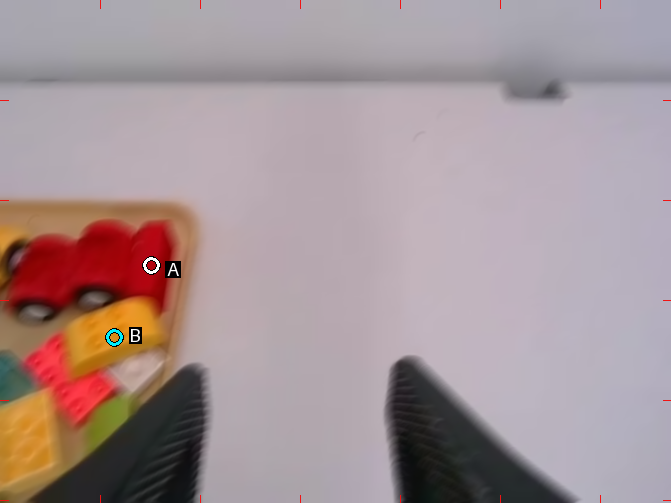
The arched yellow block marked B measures 35mm across.
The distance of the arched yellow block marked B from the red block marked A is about 61mm.
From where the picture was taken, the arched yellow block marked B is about 301mm away.
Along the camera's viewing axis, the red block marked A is 343mm out.
